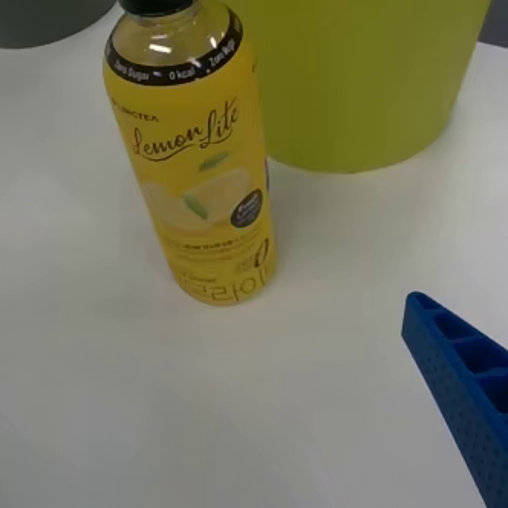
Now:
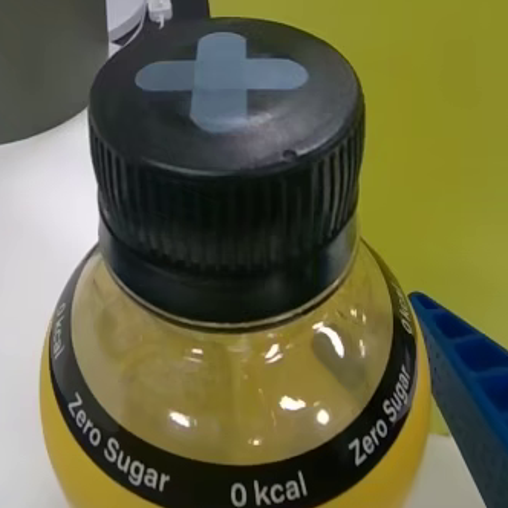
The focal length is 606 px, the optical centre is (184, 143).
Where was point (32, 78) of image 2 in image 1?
out of view
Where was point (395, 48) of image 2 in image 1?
out of view
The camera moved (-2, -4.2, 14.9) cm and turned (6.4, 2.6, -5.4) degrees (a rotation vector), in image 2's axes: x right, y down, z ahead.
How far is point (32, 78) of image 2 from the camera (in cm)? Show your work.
Match in image 1: out of view, so can't triangulate
Estimated depth ≈ 37.1 cm
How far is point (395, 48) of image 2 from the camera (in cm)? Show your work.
Match in image 1: out of view, so can't triangulate
Estimated depth ≈ 12.6 cm
